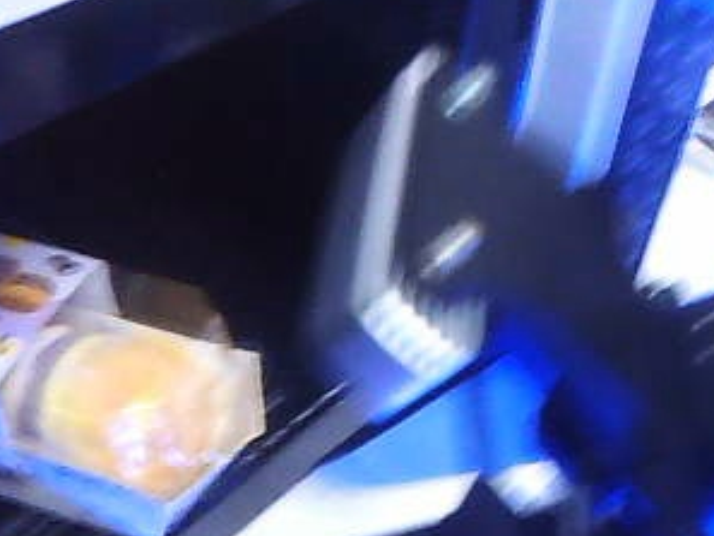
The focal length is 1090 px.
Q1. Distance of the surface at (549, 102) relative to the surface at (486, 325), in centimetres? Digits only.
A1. 20.2

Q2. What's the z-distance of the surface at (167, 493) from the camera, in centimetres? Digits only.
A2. 34.0

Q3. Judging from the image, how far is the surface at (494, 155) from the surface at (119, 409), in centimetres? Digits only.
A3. 16.7

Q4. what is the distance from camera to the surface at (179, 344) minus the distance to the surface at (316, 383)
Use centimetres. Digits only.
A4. -8.2

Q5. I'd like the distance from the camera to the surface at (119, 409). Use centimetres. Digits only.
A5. 33.4

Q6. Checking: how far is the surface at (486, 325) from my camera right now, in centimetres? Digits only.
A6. 20.3

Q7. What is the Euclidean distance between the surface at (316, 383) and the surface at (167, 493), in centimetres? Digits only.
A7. 10.0

